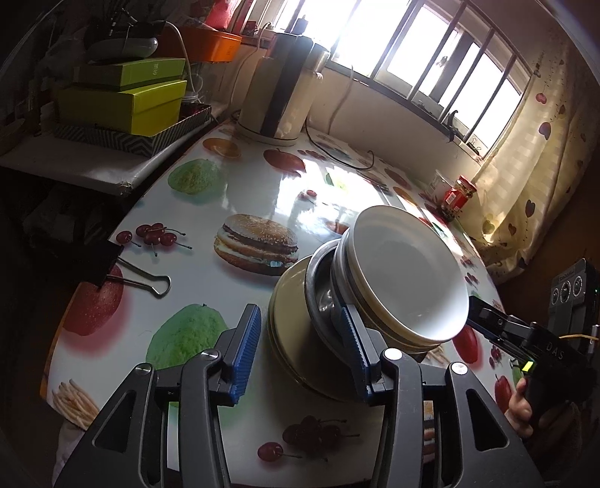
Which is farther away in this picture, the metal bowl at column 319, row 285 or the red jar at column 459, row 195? red jar
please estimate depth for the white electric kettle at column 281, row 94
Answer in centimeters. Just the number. 30.8
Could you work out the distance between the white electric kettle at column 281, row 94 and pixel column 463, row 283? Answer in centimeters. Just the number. 35.8
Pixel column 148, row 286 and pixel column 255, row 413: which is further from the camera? pixel column 148, row 286
